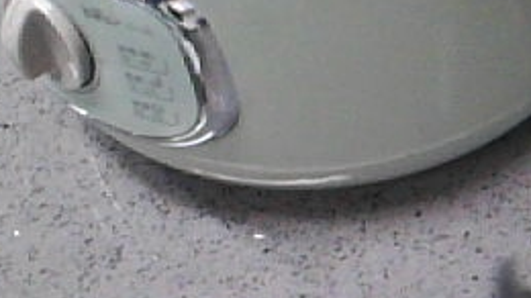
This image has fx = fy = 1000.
open gripper how much for the knob at <41, 39>?
Answer: Approx. 1.4 in
Camera-to-pot at <354, 39> range?
Answer: Approx. 11.9 in
The knob at <41, 39> — depth?
Answer: Approx. 12.6 in
